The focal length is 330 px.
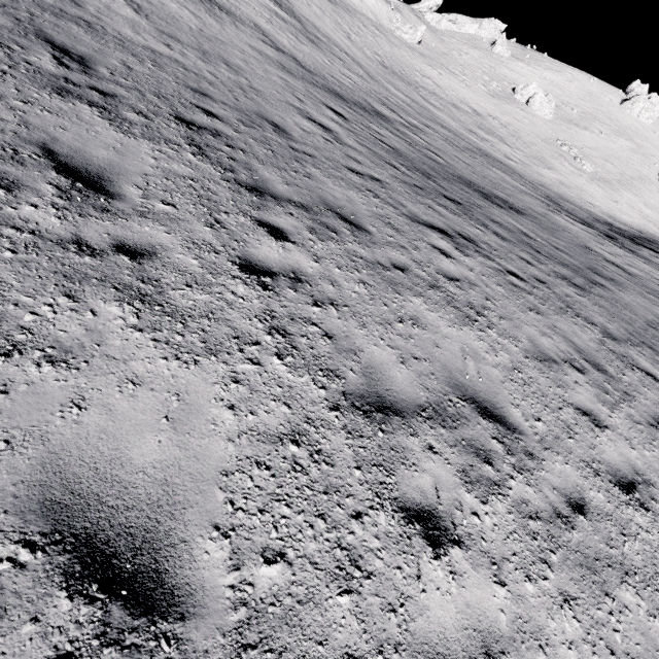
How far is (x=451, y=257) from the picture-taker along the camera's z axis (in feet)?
24.0

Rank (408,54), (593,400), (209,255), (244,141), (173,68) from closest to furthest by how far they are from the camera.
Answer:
(209,255) < (593,400) < (244,141) < (173,68) < (408,54)

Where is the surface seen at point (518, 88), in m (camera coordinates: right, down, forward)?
(29.19, -37.30, 50.91)

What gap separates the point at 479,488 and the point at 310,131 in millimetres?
9734

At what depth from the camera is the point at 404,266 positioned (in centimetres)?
602

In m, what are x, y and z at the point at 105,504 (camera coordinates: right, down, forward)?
(-1.41, 1.10, 2.07)

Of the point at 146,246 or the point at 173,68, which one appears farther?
the point at 173,68

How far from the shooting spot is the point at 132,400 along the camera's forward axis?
8.25 feet

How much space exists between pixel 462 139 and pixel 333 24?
19.1m

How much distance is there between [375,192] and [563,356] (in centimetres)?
550

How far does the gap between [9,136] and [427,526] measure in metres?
6.10

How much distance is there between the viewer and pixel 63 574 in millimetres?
1811

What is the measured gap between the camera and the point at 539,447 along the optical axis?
430 cm

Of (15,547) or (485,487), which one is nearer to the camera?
(15,547)

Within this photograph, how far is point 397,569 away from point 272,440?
4.63 feet

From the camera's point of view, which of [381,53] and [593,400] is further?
[381,53]

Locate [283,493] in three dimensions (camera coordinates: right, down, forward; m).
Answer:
(-0.36, 1.28, 2.58)

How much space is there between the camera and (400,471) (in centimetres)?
316

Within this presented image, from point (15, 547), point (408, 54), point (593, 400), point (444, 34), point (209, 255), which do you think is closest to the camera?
point (15, 547)

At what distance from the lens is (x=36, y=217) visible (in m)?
3.22

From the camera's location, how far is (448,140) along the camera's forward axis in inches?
880

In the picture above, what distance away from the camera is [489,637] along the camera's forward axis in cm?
257

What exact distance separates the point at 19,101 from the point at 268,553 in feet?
20.2
